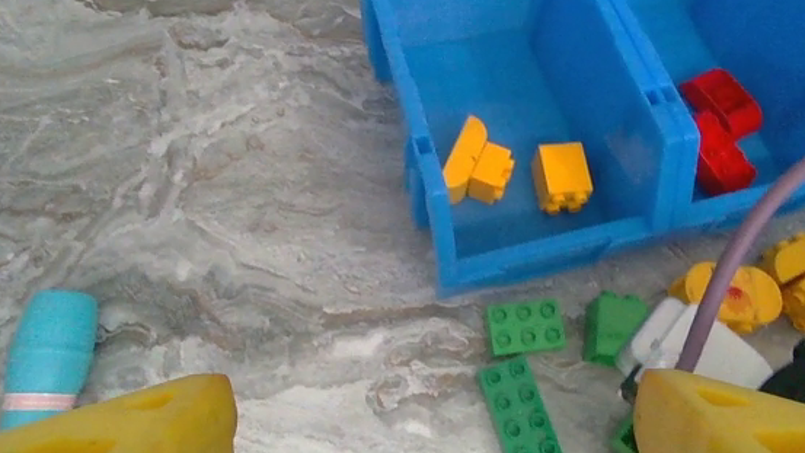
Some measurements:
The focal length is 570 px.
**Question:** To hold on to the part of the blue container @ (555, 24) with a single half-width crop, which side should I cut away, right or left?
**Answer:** left

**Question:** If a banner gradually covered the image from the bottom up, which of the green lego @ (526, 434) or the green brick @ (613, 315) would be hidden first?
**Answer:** the green lego

